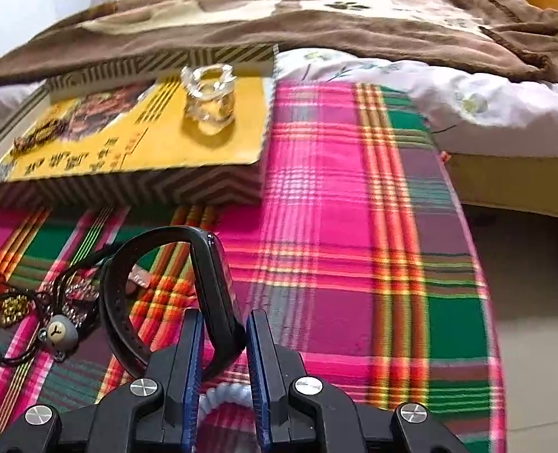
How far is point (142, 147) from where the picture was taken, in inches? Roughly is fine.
about 11 in

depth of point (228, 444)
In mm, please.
about 127 mm

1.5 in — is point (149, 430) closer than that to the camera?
nope

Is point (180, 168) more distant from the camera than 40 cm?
nope

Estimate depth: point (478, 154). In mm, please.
about 518 mm

